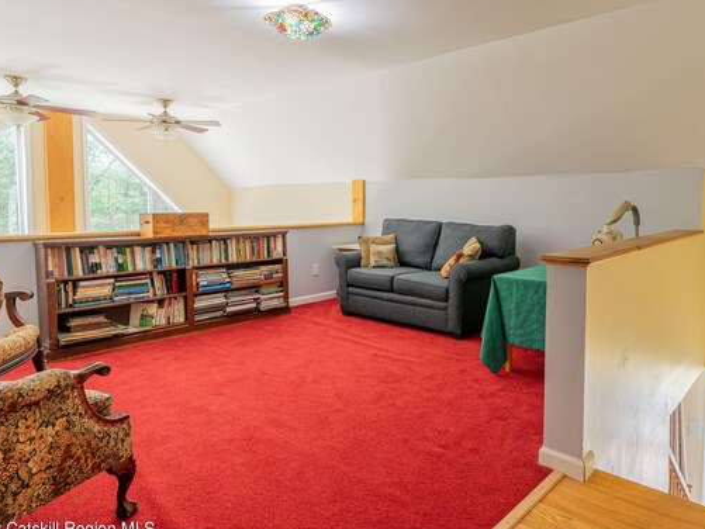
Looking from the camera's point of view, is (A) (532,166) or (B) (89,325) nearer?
(B) (89,325)

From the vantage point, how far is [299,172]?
6.96 metres

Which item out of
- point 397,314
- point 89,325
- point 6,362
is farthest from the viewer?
point 397,314

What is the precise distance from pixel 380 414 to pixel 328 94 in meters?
3.72

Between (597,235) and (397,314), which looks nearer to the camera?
(597,235)

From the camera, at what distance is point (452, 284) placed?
160 inches

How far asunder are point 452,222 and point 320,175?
7.73ft

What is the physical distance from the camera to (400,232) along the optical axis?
5.22m

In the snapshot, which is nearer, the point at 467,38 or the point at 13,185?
the point at 467,38

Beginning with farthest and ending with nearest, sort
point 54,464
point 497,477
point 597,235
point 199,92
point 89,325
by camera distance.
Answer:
point 199,92
point 89,325
point 597,235
point 497,477
point 54,464

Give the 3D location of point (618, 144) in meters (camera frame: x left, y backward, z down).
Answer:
(-2.11, -4.01, -0.96)

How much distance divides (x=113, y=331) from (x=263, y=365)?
4.23ft

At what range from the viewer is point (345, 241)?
19.7ft

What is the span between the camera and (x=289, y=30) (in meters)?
3.26

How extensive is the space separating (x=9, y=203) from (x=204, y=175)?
2.87 meters

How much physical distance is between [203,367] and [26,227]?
437cm

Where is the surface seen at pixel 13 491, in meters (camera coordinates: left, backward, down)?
(0.97, -1.43, 0.65)

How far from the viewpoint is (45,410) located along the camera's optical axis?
1507mm

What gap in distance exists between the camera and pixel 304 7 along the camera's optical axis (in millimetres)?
3095

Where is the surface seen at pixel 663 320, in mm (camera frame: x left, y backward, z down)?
(-1897, -3102, 338)

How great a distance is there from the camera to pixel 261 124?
643cm

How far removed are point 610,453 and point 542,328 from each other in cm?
91

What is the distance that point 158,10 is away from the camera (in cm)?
321
